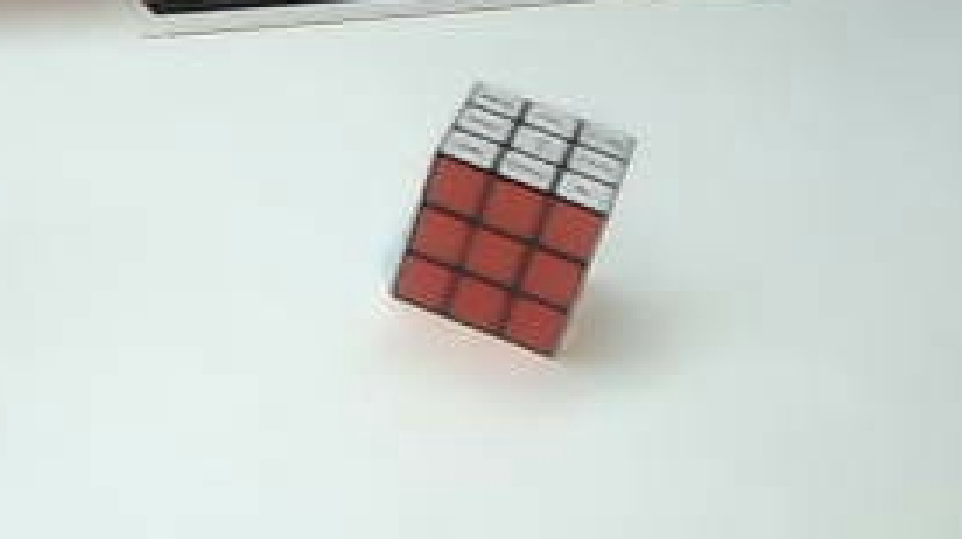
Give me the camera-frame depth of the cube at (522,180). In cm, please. 48.5
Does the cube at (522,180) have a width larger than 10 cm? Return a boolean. False
